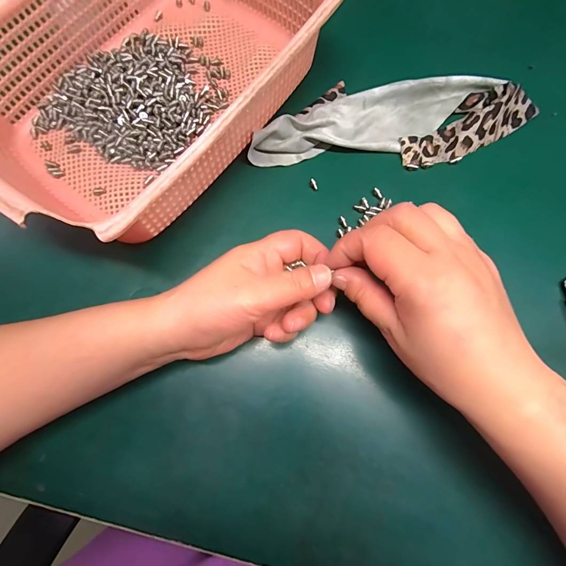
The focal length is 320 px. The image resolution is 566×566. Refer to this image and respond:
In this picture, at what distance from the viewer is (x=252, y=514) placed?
212mm

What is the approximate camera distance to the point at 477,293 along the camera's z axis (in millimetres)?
157

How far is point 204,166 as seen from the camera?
23.6cm

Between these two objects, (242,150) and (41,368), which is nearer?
(41,368)

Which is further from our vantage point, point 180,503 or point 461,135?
point 461,135

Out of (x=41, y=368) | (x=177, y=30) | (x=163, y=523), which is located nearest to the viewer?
(x=41, y=368)

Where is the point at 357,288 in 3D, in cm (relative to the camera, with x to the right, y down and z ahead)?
(4.5, 0.3, 19.4)

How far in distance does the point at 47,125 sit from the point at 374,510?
408mm

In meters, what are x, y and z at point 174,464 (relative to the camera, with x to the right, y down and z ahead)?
(-0.074, 0.125, 0.220)

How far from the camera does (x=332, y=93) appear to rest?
0.966 feet

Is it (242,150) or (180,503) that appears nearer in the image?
(180,503)

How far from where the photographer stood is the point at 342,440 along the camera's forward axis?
0.226 metres

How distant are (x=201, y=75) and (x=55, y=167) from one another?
0.157 meters

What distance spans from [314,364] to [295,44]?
8.83 inches

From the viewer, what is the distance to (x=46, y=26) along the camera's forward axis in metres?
0.269

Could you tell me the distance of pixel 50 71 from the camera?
0.940 ft

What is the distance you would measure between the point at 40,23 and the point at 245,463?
1.263ft

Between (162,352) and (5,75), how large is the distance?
0.272m

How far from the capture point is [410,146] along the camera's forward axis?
280 mm

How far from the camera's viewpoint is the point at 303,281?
19.3 centimetres

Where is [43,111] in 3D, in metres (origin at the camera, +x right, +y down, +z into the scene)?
(-0.218, -0.156, 0.291)

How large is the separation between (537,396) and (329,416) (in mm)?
124

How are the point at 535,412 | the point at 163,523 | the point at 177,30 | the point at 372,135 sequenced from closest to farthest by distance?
the point at 535,412 < the point at 163,523 < the point at 372,135 < the point at 177,30
